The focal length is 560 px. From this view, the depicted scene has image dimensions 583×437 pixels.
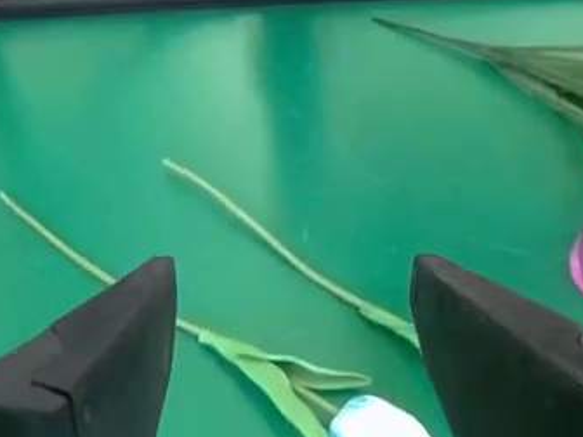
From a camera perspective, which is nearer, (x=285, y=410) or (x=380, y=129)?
(x=285, y=410)

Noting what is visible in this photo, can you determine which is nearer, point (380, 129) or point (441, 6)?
point (380, 129)

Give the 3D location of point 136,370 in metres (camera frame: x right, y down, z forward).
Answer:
(-0.022, 0.021, 0.079)

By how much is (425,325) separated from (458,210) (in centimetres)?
34.8

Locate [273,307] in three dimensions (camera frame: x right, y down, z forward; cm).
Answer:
(-1.3, 5.7, 36.7)

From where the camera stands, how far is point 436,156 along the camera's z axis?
0.473 m

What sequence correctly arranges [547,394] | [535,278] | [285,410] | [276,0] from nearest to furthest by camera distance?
[547,394] → [285,410] → [535,278] → [276,0]

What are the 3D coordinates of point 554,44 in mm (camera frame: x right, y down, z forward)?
(268, -180, 596)

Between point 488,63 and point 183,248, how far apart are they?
1.201ft

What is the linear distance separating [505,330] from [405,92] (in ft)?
1.558

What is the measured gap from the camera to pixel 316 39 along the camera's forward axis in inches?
23.00

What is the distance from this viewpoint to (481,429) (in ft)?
0.284

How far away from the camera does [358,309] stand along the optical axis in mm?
370

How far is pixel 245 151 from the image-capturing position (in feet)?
1.515

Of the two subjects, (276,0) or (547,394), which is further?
(276,0)

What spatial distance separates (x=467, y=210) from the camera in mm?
435

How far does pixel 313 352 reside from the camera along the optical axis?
34.8cm

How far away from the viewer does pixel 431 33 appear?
59.4cm

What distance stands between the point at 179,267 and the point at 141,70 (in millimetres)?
241

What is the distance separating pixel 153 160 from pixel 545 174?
314 mm

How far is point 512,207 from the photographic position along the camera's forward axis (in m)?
0.442

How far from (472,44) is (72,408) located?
594 millimetres

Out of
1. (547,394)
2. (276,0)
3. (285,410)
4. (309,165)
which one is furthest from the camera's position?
(276,0)
